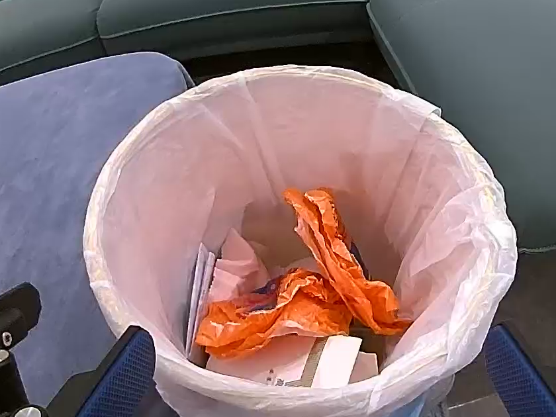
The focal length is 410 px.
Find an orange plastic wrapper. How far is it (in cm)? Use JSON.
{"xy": [371, 301], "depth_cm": 29.6}
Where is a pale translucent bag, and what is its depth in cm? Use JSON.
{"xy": [210, 161], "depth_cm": 32.1}
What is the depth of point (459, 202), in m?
0.254
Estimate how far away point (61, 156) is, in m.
0.379
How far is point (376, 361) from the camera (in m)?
0.282
